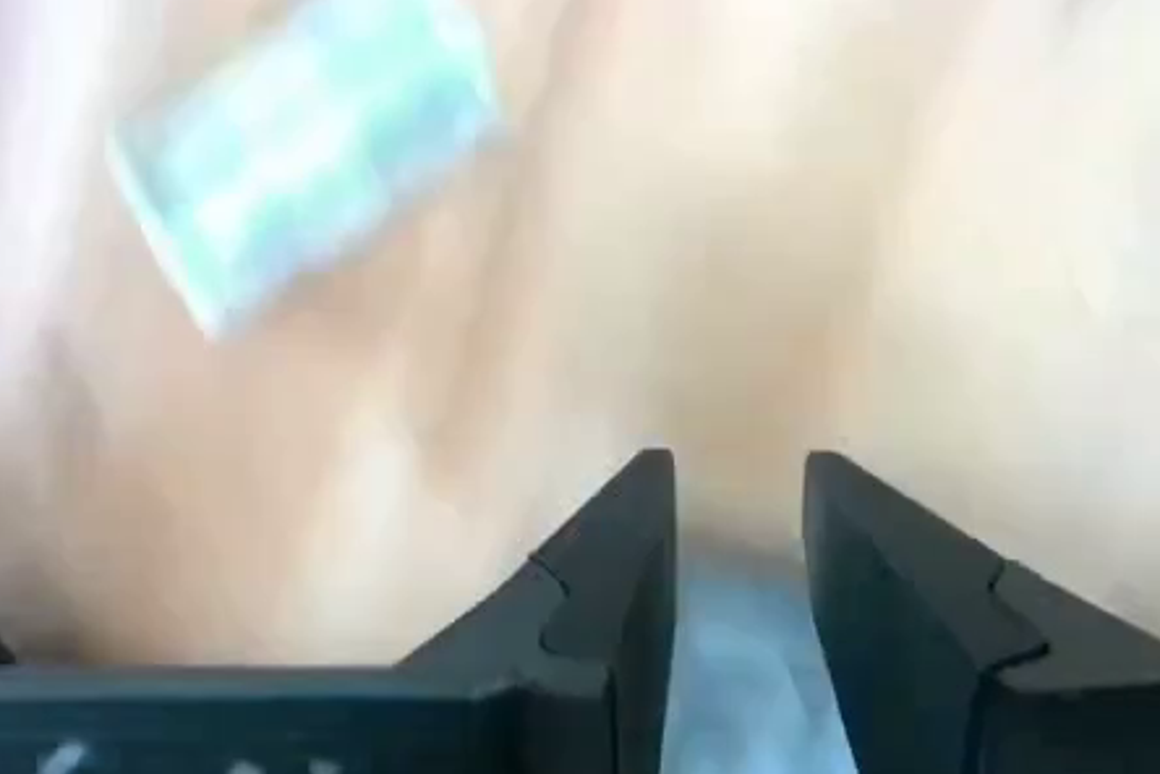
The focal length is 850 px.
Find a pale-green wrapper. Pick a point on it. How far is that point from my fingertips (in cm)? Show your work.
Where the fingertips would meet: pixel (748, 495), depth ~ 11.0 cm
Pale-green wrapper: pixel (299, 118), depth ~ 19.3 cm
Forward = object depth - fingertip depth = 19.3 - 11.0 = 8.3 cm
Right of the fingertips ~ -9.5 cm
Down from the fingertips ~ -7.1 cm
Straight-line distance = sqrt(forward**2 + right**2 + down**2) = sqrt(8.3**2 + (-9.5)**2 + (-7.1)**2) = 14.5 cm
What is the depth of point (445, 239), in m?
0.195
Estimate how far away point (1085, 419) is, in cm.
19.5
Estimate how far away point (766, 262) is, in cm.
19.3
